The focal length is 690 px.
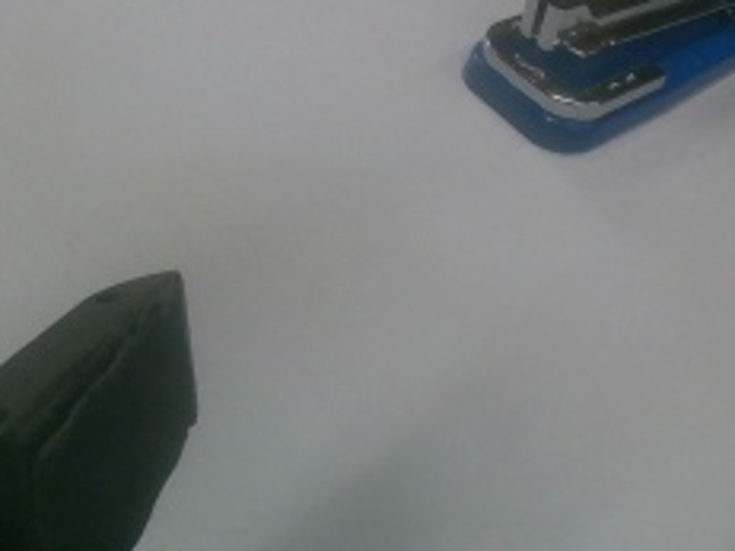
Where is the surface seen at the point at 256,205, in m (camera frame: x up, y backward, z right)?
(0.020, -0.204, -0.032)

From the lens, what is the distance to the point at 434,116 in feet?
0.764

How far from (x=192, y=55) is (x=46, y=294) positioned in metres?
0.106

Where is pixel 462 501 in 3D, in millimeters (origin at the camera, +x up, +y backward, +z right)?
(-50, -152, 21)

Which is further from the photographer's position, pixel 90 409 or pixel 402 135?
pixel 402 135

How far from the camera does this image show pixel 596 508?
0.152m

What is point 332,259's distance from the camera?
0.193 meters

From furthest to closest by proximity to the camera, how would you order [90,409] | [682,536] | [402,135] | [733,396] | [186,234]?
1. [402,135]
2. [186,234]
3. [733,396]
4. [682,536]
5. [90,409]

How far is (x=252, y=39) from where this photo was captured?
255 mm

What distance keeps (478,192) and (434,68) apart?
0.210 ft

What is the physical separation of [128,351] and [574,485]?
0.114 metres

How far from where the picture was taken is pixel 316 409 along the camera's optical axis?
0.165 metres

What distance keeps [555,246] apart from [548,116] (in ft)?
0.159

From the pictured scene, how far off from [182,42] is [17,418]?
0.703ft

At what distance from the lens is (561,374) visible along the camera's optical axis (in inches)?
6.80

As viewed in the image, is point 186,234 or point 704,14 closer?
point 186,234

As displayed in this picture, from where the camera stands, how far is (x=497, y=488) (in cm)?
15.4

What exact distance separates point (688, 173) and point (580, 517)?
0.128 m

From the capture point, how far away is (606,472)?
0.515 feet

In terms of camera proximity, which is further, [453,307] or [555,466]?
[453,307]

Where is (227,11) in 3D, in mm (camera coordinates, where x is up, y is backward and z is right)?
(101, -266, -53)

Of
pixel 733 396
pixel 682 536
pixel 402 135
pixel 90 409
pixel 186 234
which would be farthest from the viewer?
pixel 402 135

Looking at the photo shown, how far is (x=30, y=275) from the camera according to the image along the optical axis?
18.6 cm
